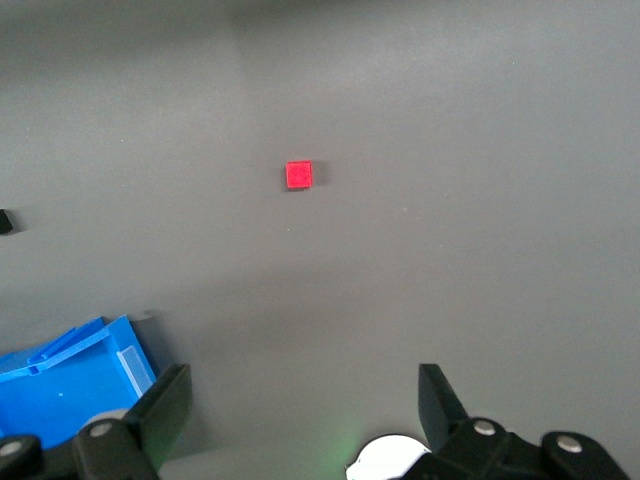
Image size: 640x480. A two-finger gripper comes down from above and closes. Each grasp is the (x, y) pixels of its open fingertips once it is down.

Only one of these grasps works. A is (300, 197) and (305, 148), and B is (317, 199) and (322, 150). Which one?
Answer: A

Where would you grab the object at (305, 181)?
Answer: [[282, 173], [318, 173]]

